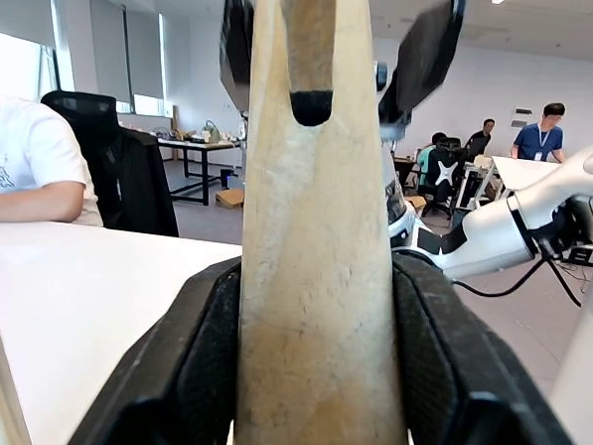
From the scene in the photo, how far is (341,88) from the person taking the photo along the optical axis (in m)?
0.079

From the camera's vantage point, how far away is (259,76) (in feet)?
0.270

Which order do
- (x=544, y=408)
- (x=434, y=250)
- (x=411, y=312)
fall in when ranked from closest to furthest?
(x=544, y=408) → (x=411, y=312) → (x=434, y=250)

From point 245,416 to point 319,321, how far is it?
0.027m

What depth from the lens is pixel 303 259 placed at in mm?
73

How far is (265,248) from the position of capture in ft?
0.244

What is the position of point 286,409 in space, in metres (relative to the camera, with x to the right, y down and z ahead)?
(-0.002, 0.042, 0.065)

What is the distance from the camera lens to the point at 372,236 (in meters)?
0.074

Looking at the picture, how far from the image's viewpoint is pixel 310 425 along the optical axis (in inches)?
2.54

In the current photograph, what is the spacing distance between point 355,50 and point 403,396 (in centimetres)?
8.9

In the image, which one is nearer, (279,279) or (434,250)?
(279,279)

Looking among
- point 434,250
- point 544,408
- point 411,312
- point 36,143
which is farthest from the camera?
point 36,143

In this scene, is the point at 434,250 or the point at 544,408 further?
the point at 434,250

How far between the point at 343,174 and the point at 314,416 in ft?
0.188

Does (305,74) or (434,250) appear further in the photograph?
(434,250)

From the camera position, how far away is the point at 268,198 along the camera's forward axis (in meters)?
0.077

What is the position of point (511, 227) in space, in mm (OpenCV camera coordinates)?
(233, 6, 320)

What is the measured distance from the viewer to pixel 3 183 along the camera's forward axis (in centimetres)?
86.9

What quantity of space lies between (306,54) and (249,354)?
68 mm

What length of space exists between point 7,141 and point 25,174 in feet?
0.306

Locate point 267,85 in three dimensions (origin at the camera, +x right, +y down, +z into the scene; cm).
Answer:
(-0.7, -3.5, 8.1)

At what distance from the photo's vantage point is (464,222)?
1.172ft
